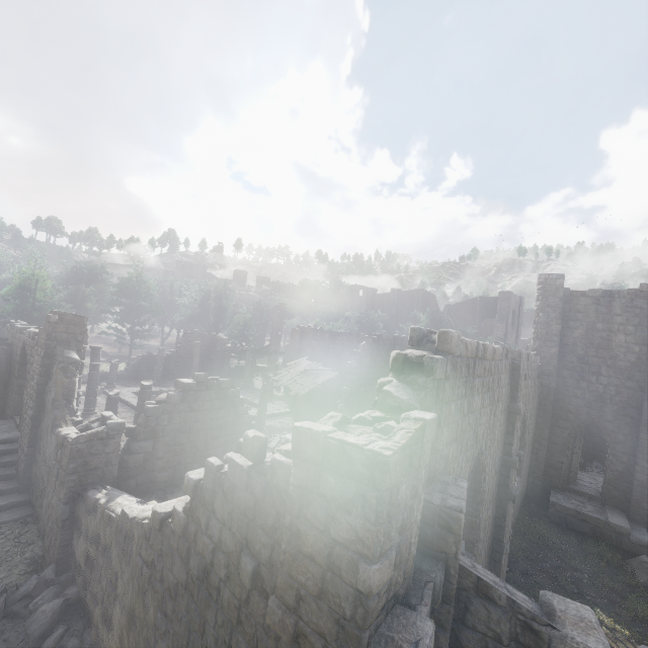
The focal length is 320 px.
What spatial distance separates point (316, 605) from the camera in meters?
3.68

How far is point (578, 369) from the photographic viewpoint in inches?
719

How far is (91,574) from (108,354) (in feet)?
137

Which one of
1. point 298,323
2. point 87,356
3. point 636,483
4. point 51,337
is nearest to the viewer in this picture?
point 51,337

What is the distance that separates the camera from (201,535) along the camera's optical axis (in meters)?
5.77

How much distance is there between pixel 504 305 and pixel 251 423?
39765 mm

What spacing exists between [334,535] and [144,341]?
224 feet

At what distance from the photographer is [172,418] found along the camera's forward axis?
12016 mm

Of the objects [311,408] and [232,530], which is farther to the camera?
[311,408]

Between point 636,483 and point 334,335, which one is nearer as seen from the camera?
point 636,483

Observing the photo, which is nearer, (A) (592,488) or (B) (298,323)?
(A) (592,488)

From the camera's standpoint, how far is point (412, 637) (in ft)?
11.5

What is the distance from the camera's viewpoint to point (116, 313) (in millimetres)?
36406

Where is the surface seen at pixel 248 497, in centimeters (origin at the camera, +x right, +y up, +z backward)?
(-117, -270, -504)

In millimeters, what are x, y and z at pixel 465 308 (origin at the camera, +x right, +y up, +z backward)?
(22614, 2513, -51875)

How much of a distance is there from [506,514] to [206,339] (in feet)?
100

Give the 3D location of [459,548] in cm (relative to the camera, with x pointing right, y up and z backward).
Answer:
(197, -327, -472)

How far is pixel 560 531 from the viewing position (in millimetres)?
15641

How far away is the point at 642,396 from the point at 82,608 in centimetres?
2439

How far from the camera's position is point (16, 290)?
1051 inches

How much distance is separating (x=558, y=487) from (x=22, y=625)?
2312cm

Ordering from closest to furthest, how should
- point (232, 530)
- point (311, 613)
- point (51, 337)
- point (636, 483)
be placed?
point (311, 613) < point (232, 530) < point (51, 337) < point (636, 483)

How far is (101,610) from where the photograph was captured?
303 inches
